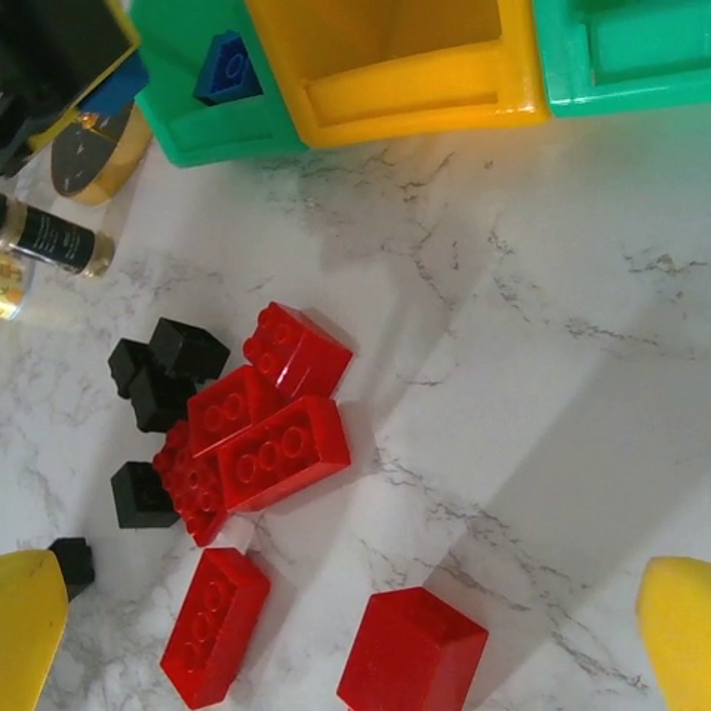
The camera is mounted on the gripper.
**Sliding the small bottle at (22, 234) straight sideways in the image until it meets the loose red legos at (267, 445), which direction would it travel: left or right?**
right

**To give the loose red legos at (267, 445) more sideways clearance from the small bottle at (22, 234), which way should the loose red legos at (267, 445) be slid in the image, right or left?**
right

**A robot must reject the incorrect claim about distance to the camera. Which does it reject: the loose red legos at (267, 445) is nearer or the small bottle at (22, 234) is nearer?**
the small bottle is nearer

